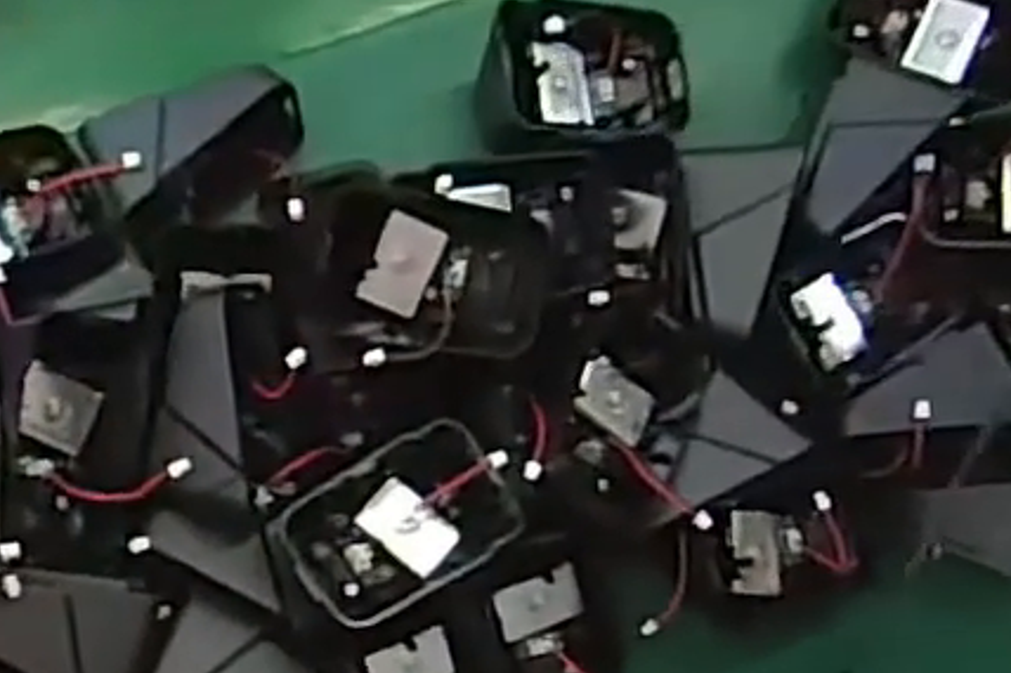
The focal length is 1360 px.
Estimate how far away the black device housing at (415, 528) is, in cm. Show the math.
Opposite edges: (296, 591), (504, 458)
True span ≈ 7.5 cm
Span in pixels = √((504 − 296)² + (591 − 458)²) = 247 px
Depth = focal length × true span / span in pixels = 1360 × 7.5 / 247 = 41.3 cm
